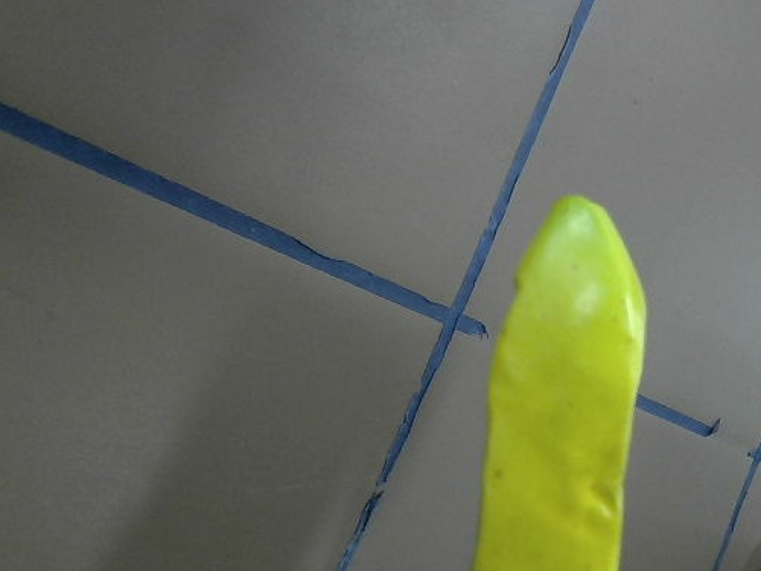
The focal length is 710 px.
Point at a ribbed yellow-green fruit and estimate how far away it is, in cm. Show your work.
Pixel: (568, 363)
Edges: (489, 393), (633, 409)
Span in the image = sqrt((633 - 489)**2 + (409 - 393)**2) = 145 px
Actual span ~ 2.9 cm
Distance = focal length * actual span / span in the image = 710 * 2.9 / 145 = 14.2 cm
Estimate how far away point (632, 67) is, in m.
0.480
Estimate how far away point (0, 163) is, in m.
0.279
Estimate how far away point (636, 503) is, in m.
0.557
